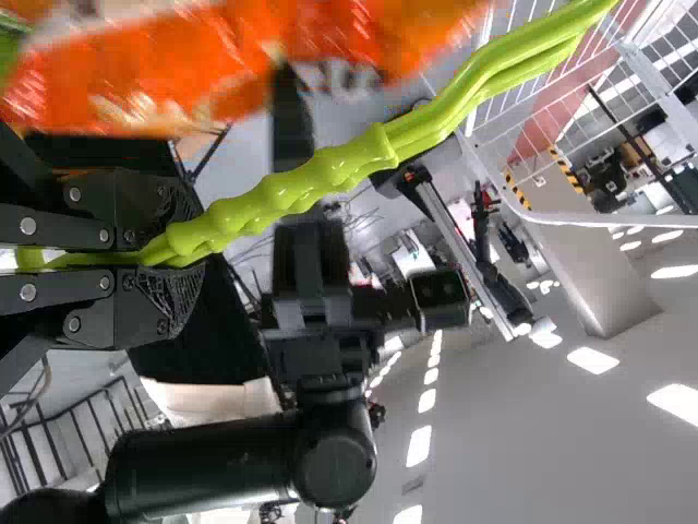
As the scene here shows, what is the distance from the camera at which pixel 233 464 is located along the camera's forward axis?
32.7 centimetres

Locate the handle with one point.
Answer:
(307,189)

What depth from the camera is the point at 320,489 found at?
0.307 m

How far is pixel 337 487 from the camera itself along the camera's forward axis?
1.013 feet

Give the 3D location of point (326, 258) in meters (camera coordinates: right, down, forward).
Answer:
(-0.012, 0.000, 0.248)

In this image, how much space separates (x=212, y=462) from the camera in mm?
329

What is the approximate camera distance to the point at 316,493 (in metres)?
0.307

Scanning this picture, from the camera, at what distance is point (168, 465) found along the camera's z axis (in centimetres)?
32.6

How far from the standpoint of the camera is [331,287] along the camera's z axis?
24.6 cm

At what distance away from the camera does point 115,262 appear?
0.151 m

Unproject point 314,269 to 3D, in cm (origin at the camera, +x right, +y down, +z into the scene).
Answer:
(-1.9, 0.6, 24.3)
